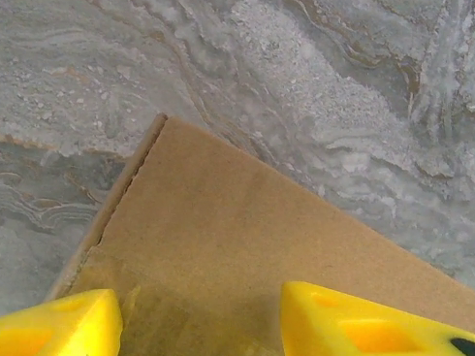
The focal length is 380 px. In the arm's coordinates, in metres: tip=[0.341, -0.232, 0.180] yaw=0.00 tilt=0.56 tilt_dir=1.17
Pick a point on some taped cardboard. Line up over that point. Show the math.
Taped cardboard: at (261, 247)
Going straight down, the gripper lands at: (184, 293)
Error right in the image ≈ 0.023 m
Error up in the image ≈ 0.010 m
Image right, in the arm's axes = (cos(yaw), sin(yaw)) = (cos(0.00), sin(0.00)) = (1.000, 0.000)
Image up, in the arm's axes = (-sin(yaw), cos(yaw)) = (0.000, 1.000)
Move = error right × image right + error up × image up = 0.023 × (1.000, 0.000) + 0.010 × (0.000, 1.000) = (0.023, 0.010) m
Target = tip + move = (0.341, -0.232) + (0.023, 0.010) = (0.364, -0.222) m
Length of the move = √(0.023² + 0.010²) = 0.025 m
Lined up to begin with (within 0.02 m)? 0.025 ≥ 0.02, so no
